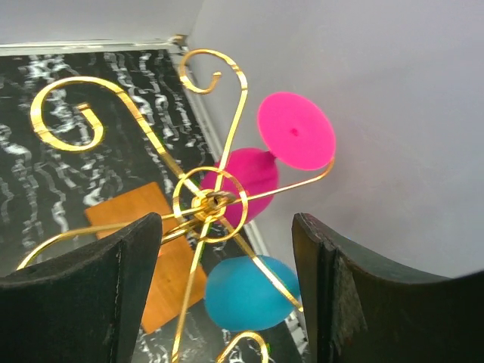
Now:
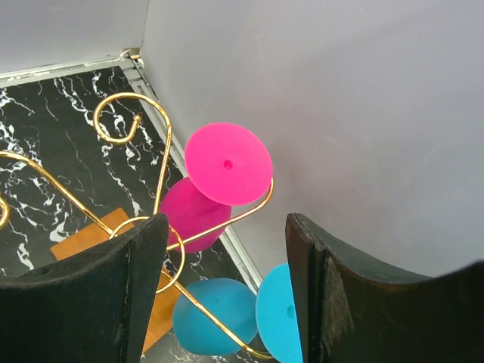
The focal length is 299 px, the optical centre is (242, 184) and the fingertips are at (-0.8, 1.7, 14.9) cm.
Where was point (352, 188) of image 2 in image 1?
[398, 181]
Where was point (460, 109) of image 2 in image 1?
out of view
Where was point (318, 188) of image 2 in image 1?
[361, 180]
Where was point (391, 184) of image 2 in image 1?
[441, 178]
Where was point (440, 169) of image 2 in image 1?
out of view
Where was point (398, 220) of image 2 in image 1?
[444, 214]
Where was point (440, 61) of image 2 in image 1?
out of view
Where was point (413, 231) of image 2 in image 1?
[458, 226]
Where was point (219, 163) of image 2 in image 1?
[287, 129]
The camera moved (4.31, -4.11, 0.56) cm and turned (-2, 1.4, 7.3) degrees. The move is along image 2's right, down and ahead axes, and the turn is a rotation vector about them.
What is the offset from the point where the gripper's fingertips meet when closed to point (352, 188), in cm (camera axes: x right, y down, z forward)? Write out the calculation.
Same point in image 1: (398, 181)
Lens distortion: small
With the camera's turn undone = (398, 181) rotated by (2, -1.4, -7.3) degrees = (387, 152)
Disparity in y = 152 - 188 = -36 px
Pixels from centre = 152 - 184 = -32 px
Depth = (focal length · move down - pixels from centre · move ahead) / disparity = (299 · (-4.11) - (-32) · 0.56) / (-36) = (-1228.89 - (-17.92)) / (-36) = -1210.97 / (-36) = 33.6 cm
Right of the camera = (x - centre x) · depth / focal length = (352 - 242) · 33.6 / 299 = 12.4 cm
Down from the camera = (y - centre y) · depth / focal length = (188 - 184) · 33.6 / 299 = 0.4 cm
Offset = (right, down, depth) - fingertips = (12.4, 0.4, 33.6) - (-0.8, 1.7, 14.9) = (13.2, -1.3, 18.7) cm
Between the fingers? no
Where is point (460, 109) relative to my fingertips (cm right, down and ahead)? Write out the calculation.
Same point in image 1: out of view, so can't triangulate
Depth ≈ 22.2 cm
Right of the camera ≈ 16.5 cm
Down from the camera ≈ -5.7 cm
Offset = (right, down, depth) - fingertips = (16.5, -5.7, 22.2) - (-0.8, 1.7, 14.9) = (17.3, -7.4, 7.3) cm
Between the fingers? no
